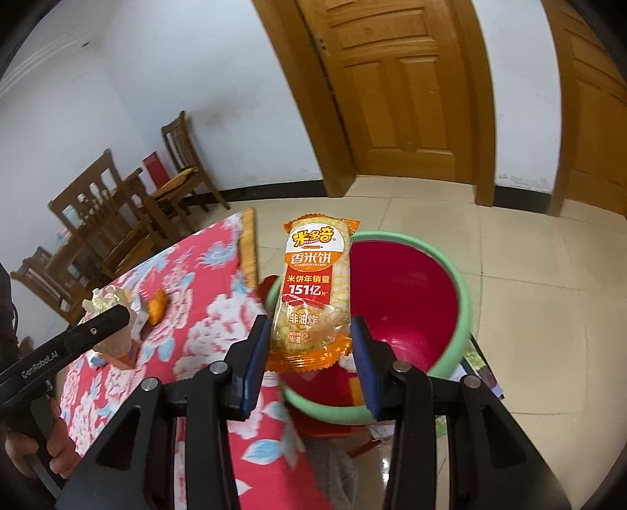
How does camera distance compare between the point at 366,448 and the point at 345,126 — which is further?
the point at 345,126

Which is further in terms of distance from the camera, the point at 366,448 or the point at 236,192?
the point at 236,192

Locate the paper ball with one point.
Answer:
(104, 299)

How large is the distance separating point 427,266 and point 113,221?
1.31 metres

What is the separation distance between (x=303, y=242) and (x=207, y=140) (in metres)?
1.87

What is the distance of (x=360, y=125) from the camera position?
1288 millimetres

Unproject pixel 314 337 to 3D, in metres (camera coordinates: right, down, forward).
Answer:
(0.002, 0.038, 0.115)

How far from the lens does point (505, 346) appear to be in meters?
0.55

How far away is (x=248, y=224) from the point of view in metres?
0.43

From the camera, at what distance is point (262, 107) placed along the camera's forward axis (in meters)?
1.20

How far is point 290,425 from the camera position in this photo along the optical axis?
18.1cm

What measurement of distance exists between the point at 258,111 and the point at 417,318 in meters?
1.41

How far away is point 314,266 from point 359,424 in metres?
0.14

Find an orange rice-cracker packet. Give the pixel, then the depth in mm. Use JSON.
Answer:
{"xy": [313, 289], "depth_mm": 125}

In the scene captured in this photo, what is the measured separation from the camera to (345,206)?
4.479 feet

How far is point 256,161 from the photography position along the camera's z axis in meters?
1.56

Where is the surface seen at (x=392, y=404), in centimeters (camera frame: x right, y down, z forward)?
(2.6, 4.6, 6.4)

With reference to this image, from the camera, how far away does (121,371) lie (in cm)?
25.7

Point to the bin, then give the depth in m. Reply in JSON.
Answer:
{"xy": [403, 294], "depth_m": 0.364}

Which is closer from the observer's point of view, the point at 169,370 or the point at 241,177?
the point at 169,370
